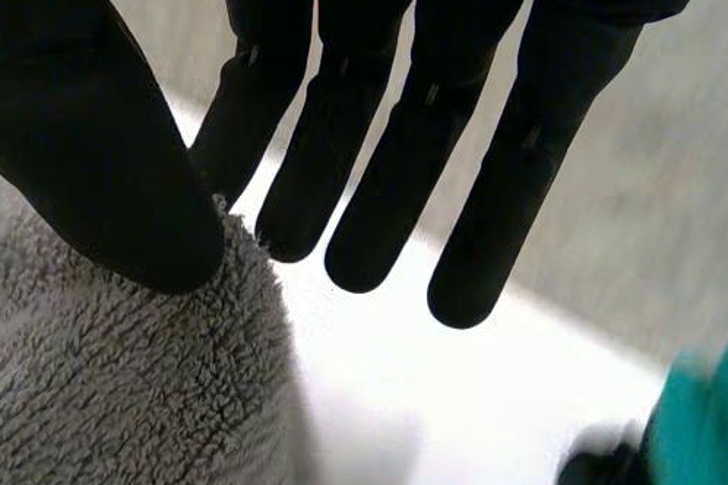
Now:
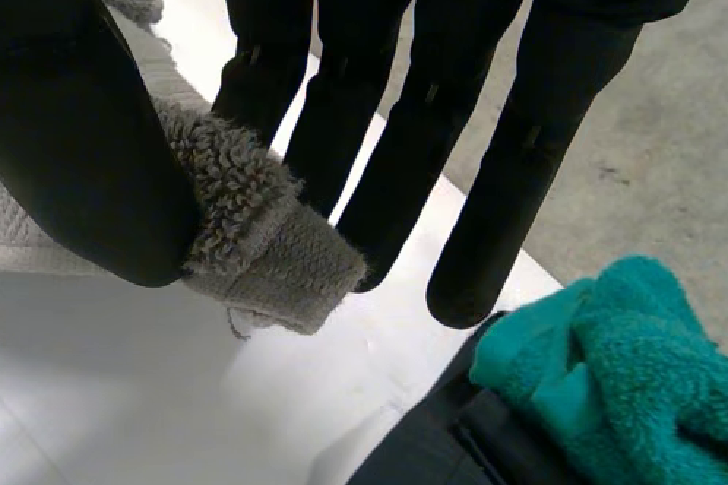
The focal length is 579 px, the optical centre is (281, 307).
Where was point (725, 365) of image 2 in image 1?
out of view
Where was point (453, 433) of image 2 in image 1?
out of view
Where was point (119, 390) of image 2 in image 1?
out of view
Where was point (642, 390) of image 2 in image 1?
out of view
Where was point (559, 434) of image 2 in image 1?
out of view
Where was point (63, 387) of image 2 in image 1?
out of view
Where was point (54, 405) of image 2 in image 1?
out of view
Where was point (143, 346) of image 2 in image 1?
out of view
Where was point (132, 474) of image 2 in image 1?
out of view
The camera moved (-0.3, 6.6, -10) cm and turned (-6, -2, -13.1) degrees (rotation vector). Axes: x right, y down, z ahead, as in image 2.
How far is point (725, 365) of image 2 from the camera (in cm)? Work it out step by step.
In image 1: out of view, so can't triangulate
Estimated depth: about 18.0 cm
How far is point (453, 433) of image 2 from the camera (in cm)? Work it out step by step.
In image 1: out of view, so can't triangulate
Estimated depth: about 26.4 cm
